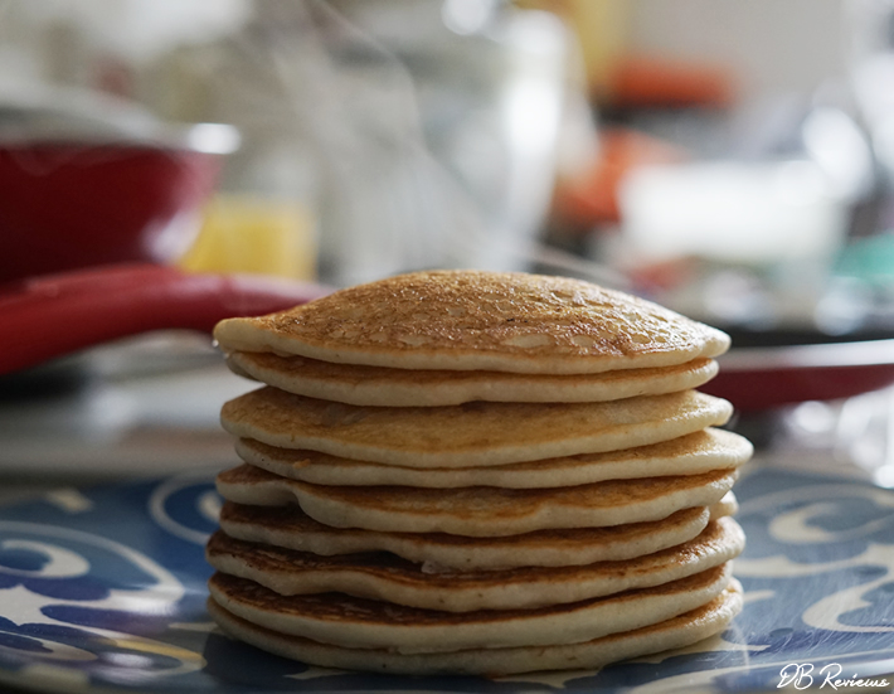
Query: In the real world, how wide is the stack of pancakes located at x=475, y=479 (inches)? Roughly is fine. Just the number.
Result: 4
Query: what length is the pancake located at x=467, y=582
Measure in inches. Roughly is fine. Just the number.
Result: 4
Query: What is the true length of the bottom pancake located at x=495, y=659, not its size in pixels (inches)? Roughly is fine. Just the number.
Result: 4
